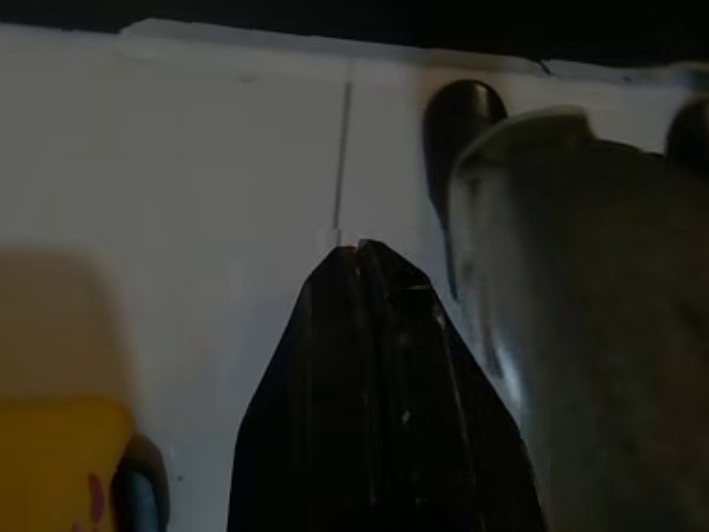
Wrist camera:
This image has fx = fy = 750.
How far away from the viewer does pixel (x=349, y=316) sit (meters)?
0.09m
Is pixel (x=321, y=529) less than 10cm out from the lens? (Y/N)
Y
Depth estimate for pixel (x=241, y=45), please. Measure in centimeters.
56cm
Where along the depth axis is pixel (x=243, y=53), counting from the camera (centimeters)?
56cm
